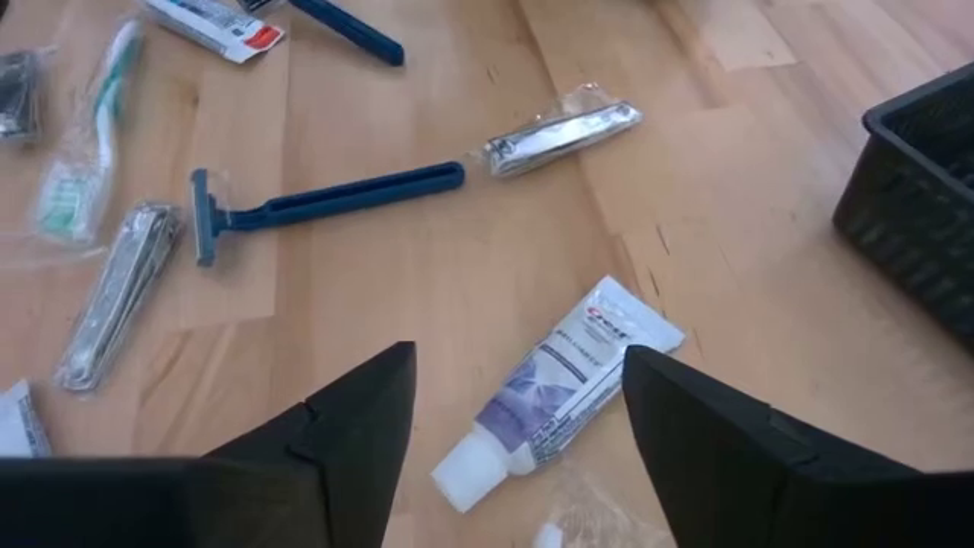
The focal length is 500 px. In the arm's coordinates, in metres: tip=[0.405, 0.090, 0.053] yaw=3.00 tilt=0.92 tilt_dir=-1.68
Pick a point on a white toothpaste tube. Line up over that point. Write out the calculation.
White toothpaste tube: pixel (556, 387)
Where the gripper would land: (523, 419)
Gap right in the image ≈ 0.010 m
Gap up in the image ≈ 0.012 m
Image right, in the arm's axes = (cos(yaw), sin(yaw)) = (cos(3.00), sin(3.00)) = (-0.990, 0.141)
Image up, in the arm's axes = (-sin(yaw), cos(yaw)) = (-0.141, -0.990)
Move = gap right × image right + gap up × image up = 0.010 × (-0.990, 0.141) + 0.012 × (-0.141, -0.990) = (-0.012, -0.010) m
Goal = tip + move = (0.405, 0.090) + (-0.012, -0.010) = (0.393, 0.080) m
Distance to move = √((-0.012)² + (-0.010)²) = 0.016 m
Lined up before moving (within 0.02 m)? 0.016 < 0.02, so yes
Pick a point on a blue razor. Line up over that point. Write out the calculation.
Blue razor: pixel (318, 198)
Where the gripper would land: (523, 419)
Gap right in the image ≈ -0.084 m
Gap up in the image ≈ 0.098 m
Image right, in the arm's axes = (cos(yaw), sin(yaw)) = (cos(3.00), sin(3.00)) = (-0.990, 0.141)
Image up, in the arm's axes = (-sin(yaw), cos(yaw)) = (-0.141, -0.990)
Move = gap right × image right + gap up × image up = -0.084 × (-0.990, 0.141) + 0.098 × (-0.141, -0.990) = (0.069, -0.109) m
Goal = tip + move = (0.405, 0.090) + (0.069, -0.109) = (0.474, -0.019) m
Distance to move = √(0.069² + (-0.109)²) = 0.129 m
Lined up before moving (within 0.02 m)? 0.129 ≥ 0.02, so no
